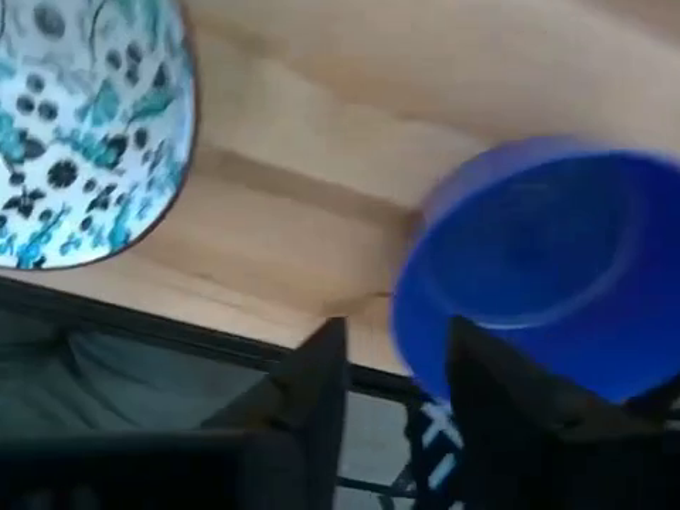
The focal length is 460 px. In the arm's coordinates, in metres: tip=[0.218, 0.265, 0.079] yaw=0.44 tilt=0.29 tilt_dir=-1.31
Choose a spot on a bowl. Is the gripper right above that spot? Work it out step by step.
Bowl: at (44, 84)
Going straight down, the gripper lands at: (398, 216)
Gap right in the image ~ -0.107 m
Gap up in the image ~ 0.041 m
Image right, in the arm's axes = (cos(yaw), sin(yaw)) = (cos(0.44), sin(0.44)) = (0.905, 0.426)
Image up, in the arm's axes = (-sin(yaw), cos(yaw)) = (-0.426, 0.905)
Move = gap right * image right + gap up * image up = -0.107 * (0.905, 0.426) + 0.041 * (-0.426, 0.905) = (-0.114, -0.008) m
New position = tip + move = (0.218, 0.265) + (-0.114, -0.008) = (0.104, 0.257) m
Distance to move = sqrt((-0.114)**2 + (-0.008)**2) = 0.114 m
Lined up (within 0.02 m)? 0.114 >= 0.02, so no
